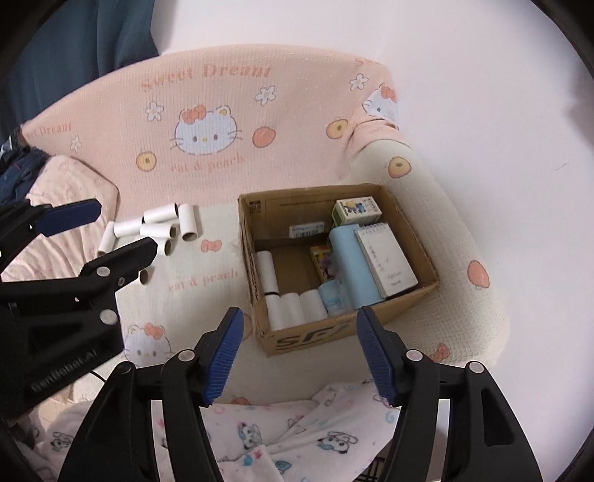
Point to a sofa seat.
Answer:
(207, 274)

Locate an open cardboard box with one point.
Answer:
(345, 334)

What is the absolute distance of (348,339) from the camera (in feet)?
1.427

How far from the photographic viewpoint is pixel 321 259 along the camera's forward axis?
19.68 inches

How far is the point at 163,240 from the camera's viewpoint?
1.443ft

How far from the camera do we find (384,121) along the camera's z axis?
19.47 inches

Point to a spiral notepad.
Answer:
[386, 261]

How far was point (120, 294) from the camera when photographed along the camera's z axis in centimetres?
40.1

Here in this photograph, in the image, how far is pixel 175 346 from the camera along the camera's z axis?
1.229 ft

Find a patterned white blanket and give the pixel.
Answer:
(297, 434)

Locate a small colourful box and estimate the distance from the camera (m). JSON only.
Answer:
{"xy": [325, 261], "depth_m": 0.496}

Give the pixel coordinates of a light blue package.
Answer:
(351, 267)
